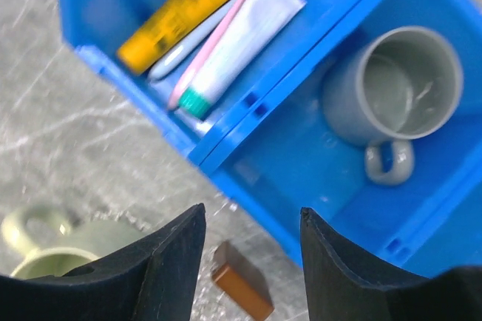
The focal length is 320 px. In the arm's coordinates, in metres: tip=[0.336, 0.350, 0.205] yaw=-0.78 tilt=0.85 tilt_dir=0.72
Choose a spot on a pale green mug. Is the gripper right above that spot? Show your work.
Pale green mug: at (92, 240)
Spot straight below the gripper: (245, 188)
Error right in the picture ≈ -0.127 m
Error up in the picture ≈ -0.041 m
Picture right, in the arm's axes = (cos(yaw), sin(yaw)) = (cos(-0.78), sin(-0.78)) = (0.711, -0.703)
Picture up, in the arm's axes = (-sin(yaw), cos(yaw)) = (0.703, 0.711)
Move = error right × picture right + error up × picture up = -0.127 × (0.711, -0.703) + (-0.041) × (0.703, 0.711) = (-0.119, 0.060) m
Target = tip + move = (0.336, 0.350) + (-0.119, 0.060) = (0.217, 0.410) m
Length of the move = √((-0.119)² + 0.060²) = 0.133 m
Lined up (within 0.02 m)? 0.133 ≥ 0.02, so no
